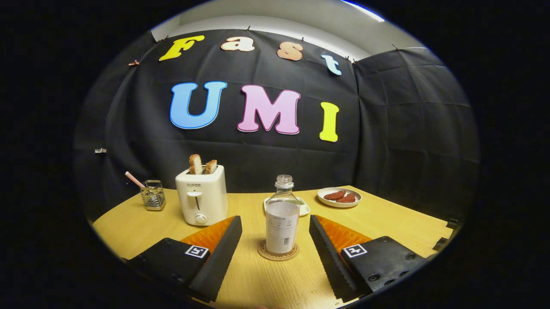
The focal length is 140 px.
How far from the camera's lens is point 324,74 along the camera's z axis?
814 mm

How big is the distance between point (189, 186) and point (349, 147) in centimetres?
101.1

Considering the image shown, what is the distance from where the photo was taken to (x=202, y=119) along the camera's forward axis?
558mm

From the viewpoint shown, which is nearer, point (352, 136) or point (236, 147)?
point (236, 147)

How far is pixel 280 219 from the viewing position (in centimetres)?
20.9

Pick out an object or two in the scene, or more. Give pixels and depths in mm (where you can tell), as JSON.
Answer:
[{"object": "bottle", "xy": [281, 216], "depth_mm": 208}, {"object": "white toaster", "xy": [202, 195], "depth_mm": 271}, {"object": "striped straw", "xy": [134, 179]}, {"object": "white cup", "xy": [303, 206]}, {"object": "round coaster", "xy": [278, 257], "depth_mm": 218}, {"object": "wooden table", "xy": [387, 223], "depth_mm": 319}]

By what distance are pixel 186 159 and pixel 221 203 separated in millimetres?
393

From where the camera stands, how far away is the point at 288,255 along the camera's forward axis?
8.74 inches

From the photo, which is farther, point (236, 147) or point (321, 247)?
point (236, 147)

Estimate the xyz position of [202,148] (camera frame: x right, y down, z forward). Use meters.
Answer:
(-0.349, -0.060, 0.572)

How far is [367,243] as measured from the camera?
6.6 centimetres

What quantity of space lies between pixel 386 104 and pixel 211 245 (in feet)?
4.206

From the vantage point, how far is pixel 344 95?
2.965ft

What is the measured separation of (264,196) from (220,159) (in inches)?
11.00

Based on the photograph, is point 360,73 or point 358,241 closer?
point 358,241

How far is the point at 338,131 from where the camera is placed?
2.920ft

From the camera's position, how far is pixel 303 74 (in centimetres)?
74.4

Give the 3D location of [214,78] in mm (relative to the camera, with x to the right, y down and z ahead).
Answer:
(-334, -480, 548)
